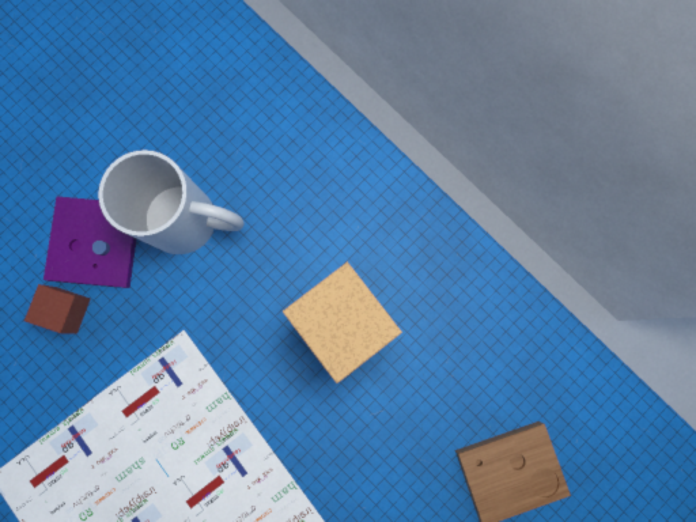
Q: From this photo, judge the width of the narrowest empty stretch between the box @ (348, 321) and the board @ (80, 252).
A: approx. 0.16 m
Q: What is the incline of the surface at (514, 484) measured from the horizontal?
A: approx. 0 degrees
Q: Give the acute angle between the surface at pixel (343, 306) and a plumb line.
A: approx. 90 degrees
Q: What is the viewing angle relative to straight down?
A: approx. 7 degrees
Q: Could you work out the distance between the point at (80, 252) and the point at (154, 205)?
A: approx. 0.08 m
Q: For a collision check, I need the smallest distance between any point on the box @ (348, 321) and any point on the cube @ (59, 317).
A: approx. 0.19 m
